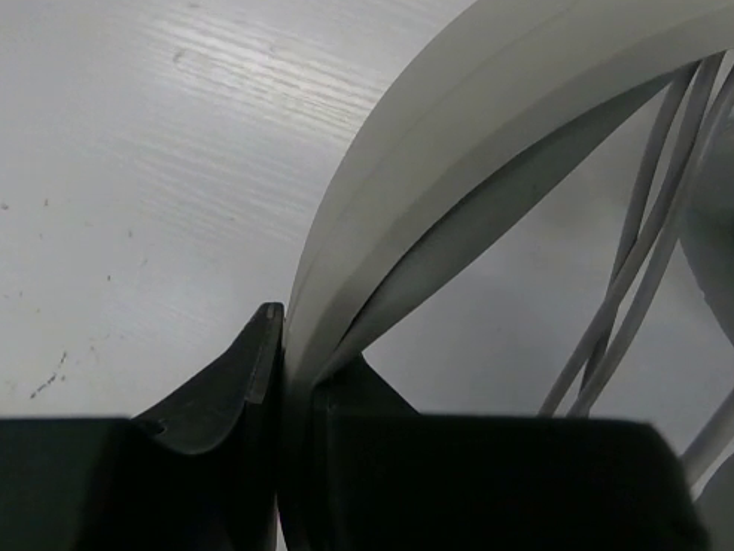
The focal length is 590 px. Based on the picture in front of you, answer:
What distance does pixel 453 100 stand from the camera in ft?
0.302

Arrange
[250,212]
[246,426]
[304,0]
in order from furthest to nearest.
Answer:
[250,212]
[304,0]
[246,426]

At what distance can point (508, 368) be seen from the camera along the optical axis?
31.6 centimetres

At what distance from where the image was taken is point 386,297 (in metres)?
0.094

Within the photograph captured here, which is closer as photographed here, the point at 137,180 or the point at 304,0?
the point at 304,0

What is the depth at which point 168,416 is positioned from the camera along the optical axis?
77 millimetres

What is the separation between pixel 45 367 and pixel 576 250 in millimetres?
307

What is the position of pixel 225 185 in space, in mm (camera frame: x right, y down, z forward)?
(-75, -48, 304)

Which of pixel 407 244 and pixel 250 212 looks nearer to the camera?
pixel 407 244

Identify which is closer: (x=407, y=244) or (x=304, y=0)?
(x=407, y=244)

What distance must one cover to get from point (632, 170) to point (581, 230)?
36 millimetres

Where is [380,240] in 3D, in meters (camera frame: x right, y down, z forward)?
(0.002, -0.005, 0.087)

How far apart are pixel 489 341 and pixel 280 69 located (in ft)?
0.579

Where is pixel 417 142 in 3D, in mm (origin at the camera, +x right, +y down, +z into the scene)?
(8, -21, 92)

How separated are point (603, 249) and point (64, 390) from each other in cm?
31.3

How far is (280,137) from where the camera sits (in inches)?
11.64

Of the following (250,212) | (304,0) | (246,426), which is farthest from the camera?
(250,212)

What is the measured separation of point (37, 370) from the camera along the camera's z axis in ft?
1.110

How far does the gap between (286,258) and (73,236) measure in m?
0.122

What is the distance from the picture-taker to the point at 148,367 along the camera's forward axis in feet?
1.090

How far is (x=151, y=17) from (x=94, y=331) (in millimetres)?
177

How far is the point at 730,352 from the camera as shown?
0.305 metres

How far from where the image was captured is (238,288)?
31.7 centimetres
